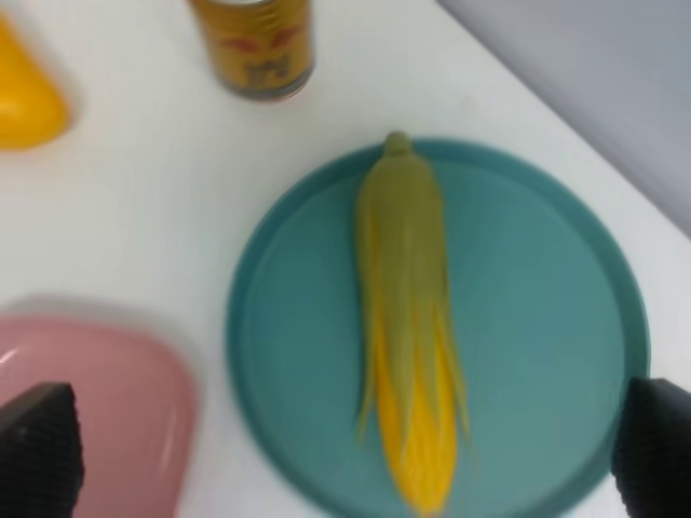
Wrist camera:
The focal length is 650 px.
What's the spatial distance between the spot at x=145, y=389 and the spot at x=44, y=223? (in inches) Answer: 4 in.
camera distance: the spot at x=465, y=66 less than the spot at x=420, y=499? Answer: No.
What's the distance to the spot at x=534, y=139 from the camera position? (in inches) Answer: 16 in.
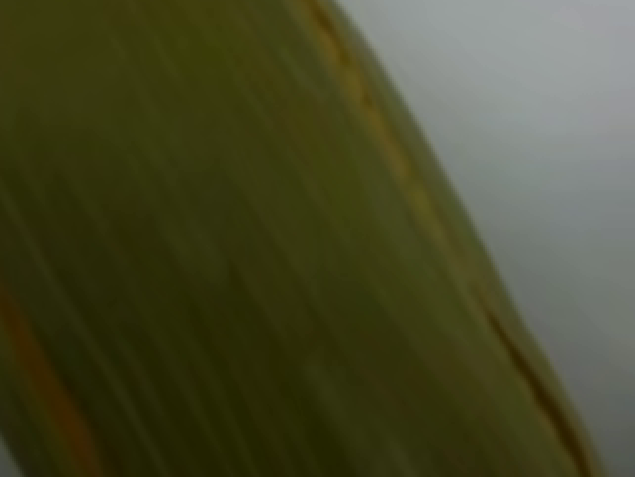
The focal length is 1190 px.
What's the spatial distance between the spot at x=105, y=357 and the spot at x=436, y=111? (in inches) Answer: 2 in.
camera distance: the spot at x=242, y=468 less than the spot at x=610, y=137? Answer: Yes.
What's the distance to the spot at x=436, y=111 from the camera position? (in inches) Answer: 6 in.
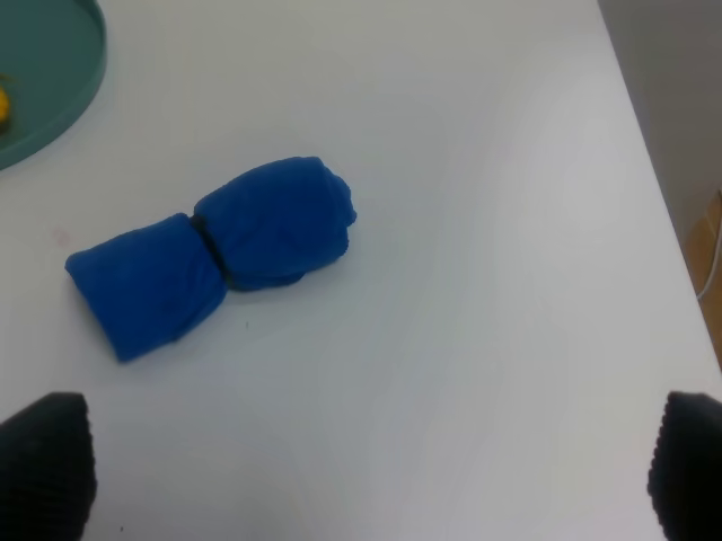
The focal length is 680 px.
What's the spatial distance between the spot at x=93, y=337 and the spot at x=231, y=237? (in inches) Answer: 4 in.
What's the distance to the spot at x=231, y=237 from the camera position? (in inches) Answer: 15 in.
